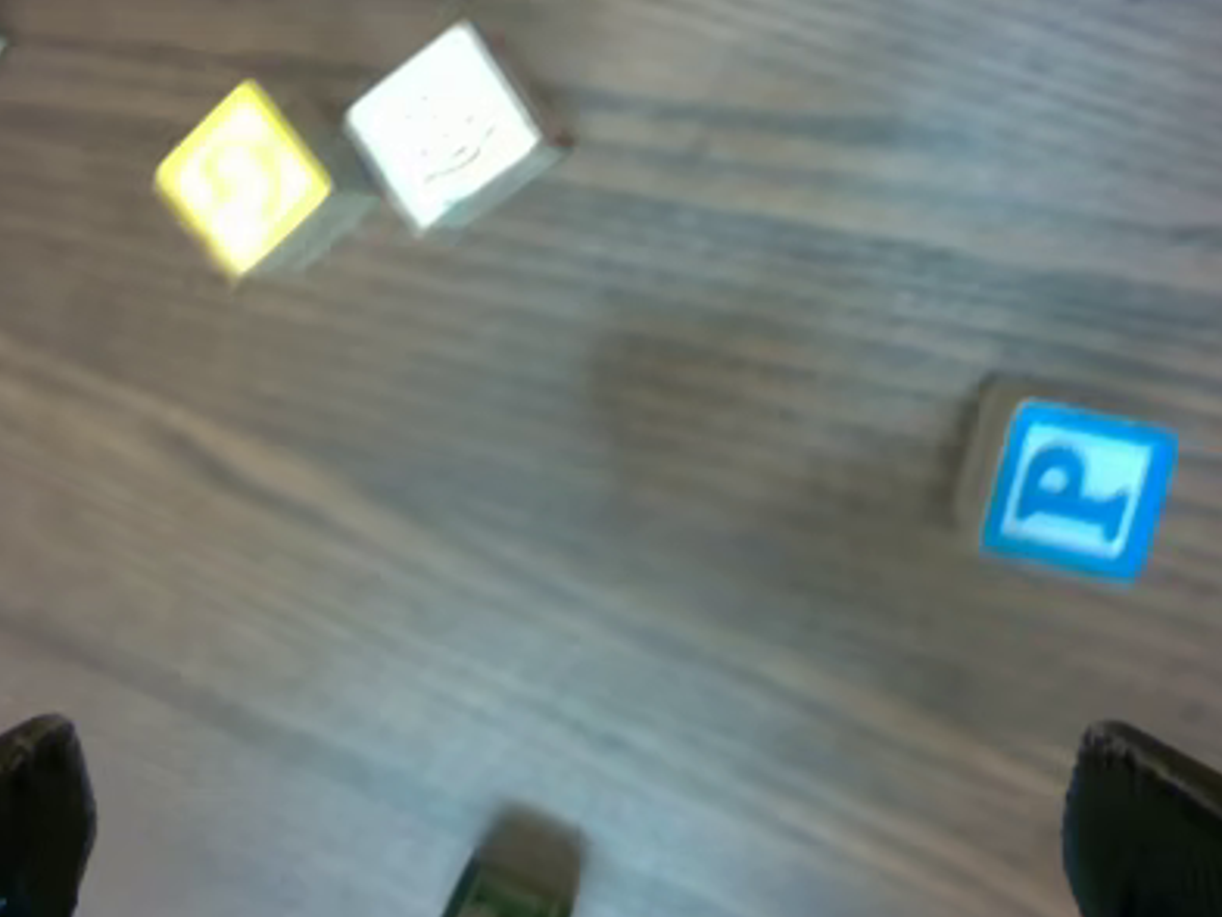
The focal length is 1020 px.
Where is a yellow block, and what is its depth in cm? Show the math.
Location: (244, 185)
Opposite edges: (197, 128), (292, 235)
Size in the image = sqrt((292 - 197)^2 + (235 - 128)^2) = 143 px
Physical size ≈ 3.0 cm
Depth = focal length * physical size / size in the image = 1020 * 3.0 / 143 = 21.4 cm
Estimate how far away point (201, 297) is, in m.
0.251
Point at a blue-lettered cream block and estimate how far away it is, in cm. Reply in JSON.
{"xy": [1067, 472], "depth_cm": 18.7}
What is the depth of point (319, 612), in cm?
25.9
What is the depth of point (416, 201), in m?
0.204
